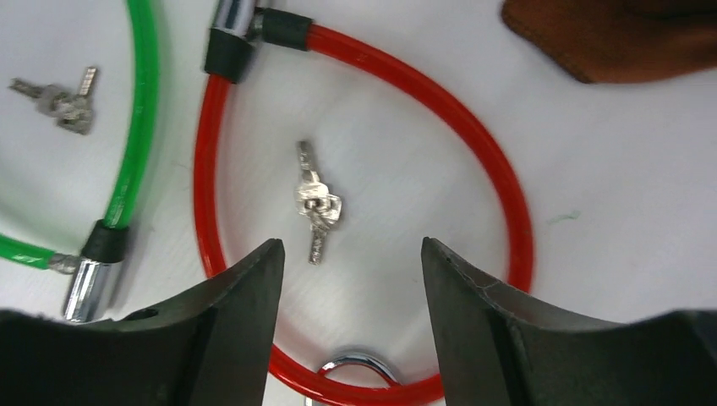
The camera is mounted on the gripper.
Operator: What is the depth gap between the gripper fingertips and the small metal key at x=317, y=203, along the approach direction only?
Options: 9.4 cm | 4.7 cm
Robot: 4.7 cm
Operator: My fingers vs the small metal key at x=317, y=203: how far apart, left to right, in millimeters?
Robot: Left 20 mm
